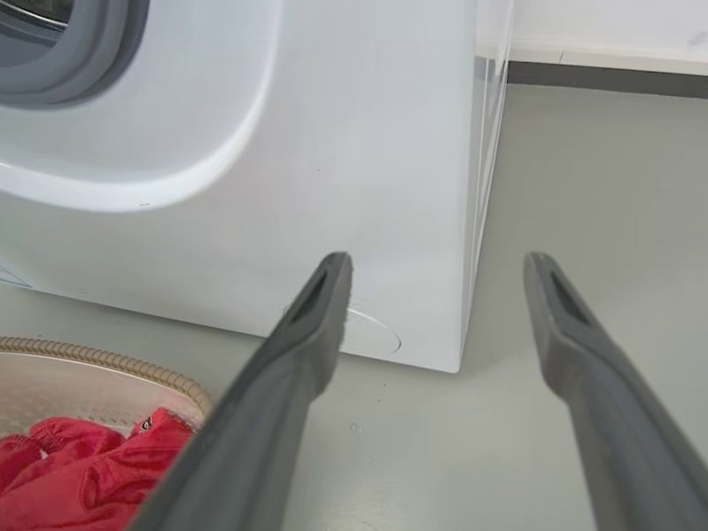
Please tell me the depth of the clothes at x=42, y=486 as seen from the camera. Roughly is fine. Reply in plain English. In this image, the depth of the clothes at x=42, y=486 is roughly 385 mm.
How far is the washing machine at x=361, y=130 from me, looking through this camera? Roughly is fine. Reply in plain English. The distance between the lens and the washing machine at x=361, y=130 is 217 mm.
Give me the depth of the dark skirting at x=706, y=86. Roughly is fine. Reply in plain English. The distance from the camera to the dark skirting at x=706, y=86 is 631 mm.
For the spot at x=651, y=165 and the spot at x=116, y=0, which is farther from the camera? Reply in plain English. Checking the spot at x=651, y=165 against the spot at x=116, y=0, the farther from the camera turns out to be the spot at x=651, y=165.
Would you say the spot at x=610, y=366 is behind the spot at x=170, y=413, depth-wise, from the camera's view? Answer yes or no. no
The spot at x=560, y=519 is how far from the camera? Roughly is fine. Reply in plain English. From the lens, the spot at x=560, y=519 is about 379 mm away.
